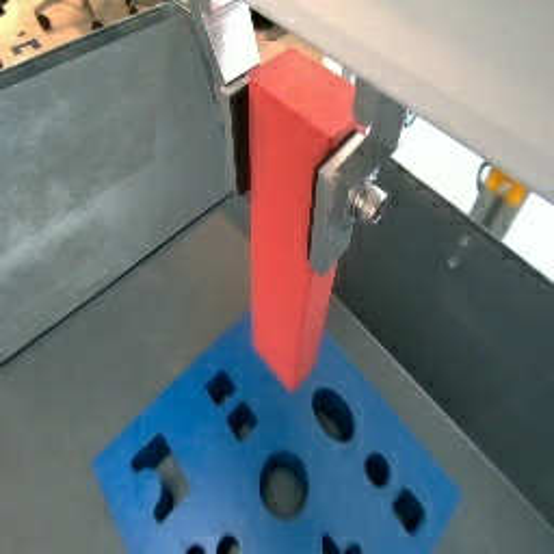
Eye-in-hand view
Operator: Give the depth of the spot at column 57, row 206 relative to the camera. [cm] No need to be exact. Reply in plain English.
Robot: From the viewpoint of this photo, the spot at column 57, row 206 is 41 cm away.
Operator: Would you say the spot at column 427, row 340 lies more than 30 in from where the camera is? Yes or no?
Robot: no
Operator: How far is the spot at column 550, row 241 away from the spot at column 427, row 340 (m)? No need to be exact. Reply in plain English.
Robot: In the real scene, the spot at column 550, row 241 and the spot at column 427, row 340 are separated by 0.18 m, point to point.
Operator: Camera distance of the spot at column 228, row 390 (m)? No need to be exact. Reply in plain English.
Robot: The range from the camera to the spot at column 228, row 390 is 0.36 m.
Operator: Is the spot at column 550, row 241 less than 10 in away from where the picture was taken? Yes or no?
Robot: no
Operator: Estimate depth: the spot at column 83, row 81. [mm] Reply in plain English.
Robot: Measured from the camera, the spot at column 83, row 81 is 424 mm away.
